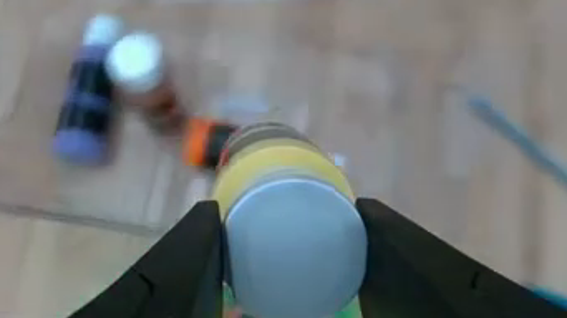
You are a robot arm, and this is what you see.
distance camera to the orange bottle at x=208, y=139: 0.34 metres
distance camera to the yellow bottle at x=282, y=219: 0.10 metres
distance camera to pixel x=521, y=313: 0.06 metres
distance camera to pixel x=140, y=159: 0.37 metres
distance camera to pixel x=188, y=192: 0.37 metres
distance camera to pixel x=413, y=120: 0.38 metres
